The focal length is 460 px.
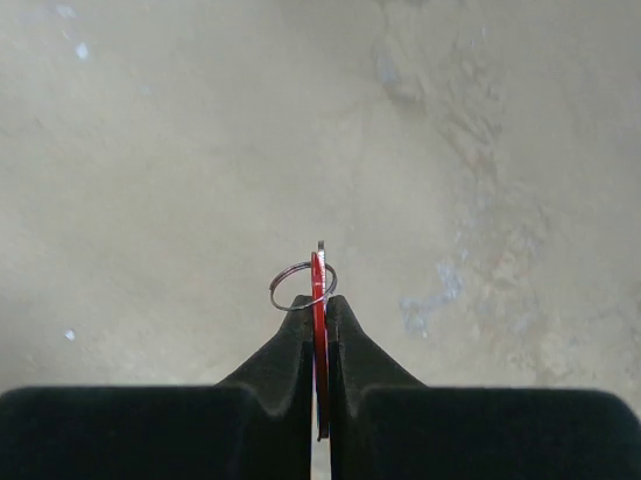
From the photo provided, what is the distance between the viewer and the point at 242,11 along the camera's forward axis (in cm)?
28.2

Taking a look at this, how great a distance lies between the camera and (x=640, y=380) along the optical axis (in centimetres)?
40.7

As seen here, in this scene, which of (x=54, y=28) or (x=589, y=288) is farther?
(x=589, y=288)

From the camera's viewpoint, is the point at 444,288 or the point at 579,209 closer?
the point at 444,288

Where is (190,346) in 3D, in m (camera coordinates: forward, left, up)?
(0.294, 0.084, -0.069)

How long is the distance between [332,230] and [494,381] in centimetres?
18.6

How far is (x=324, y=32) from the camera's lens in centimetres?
29.7

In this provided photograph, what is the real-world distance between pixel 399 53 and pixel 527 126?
0.116 meters

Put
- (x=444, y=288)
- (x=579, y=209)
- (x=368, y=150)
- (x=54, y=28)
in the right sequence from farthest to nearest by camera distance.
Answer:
1. (x=579, y=209)
2. (x=444, y=288)
3. (x=368, y=150)
4. (x=54, y=28)

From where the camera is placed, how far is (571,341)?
38.0 centimetres

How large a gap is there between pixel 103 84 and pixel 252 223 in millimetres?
117

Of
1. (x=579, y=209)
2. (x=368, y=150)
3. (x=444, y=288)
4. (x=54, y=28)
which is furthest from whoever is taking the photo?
(x=579, y=209)

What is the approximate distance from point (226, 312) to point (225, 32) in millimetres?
175

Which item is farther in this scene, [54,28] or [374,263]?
[374,263]

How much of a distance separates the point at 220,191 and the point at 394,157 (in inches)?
4.75

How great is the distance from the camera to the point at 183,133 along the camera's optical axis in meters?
0.280

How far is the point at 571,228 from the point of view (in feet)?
1.205

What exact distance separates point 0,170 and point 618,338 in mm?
479

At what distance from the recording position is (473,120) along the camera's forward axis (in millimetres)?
333

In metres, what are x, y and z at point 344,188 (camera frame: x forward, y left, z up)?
(0.312, -0.016, 0.035)

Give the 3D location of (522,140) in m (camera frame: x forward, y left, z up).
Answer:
(0.346, -0.153, 0.075)

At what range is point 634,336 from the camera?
0.399 metres

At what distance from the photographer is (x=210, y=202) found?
0.289 m
